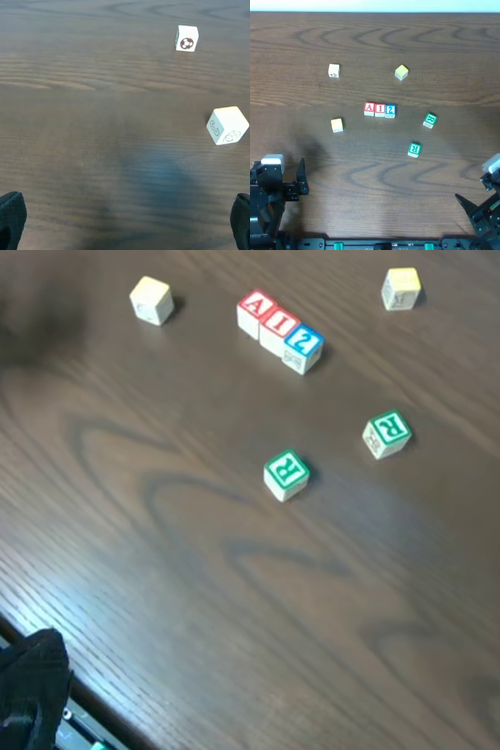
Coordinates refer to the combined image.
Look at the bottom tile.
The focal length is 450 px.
Prompt: Left or right: which way must the jaws travel to line up with the cube at (253, 312)?
Response: left

Prompt: How far in the gripper's pointing direction does the cube at (253, 312) lie beyond the fingertips, in centimeters? Digits only.
Response: 40.8

